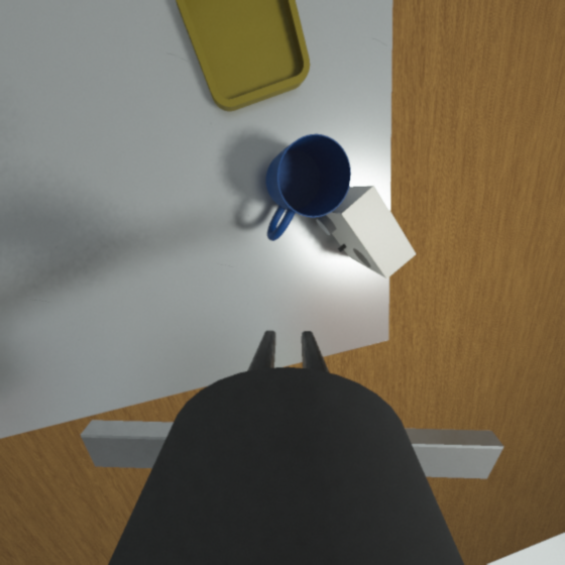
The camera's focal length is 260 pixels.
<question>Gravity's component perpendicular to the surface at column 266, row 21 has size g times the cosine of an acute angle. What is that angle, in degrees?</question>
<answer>Around 0°.</answer>
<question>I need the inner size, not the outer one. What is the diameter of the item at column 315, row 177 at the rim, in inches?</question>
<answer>Around 3 inches.</answer>
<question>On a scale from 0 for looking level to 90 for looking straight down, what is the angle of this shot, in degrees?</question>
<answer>Around 67°.</answer>
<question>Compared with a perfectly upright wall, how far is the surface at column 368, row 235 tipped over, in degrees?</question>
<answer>Around 90°.</answer>
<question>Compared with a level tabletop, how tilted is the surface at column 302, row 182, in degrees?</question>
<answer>Around 0°.</answer>
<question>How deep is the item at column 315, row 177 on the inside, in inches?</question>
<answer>Around 3 inches.</answer>
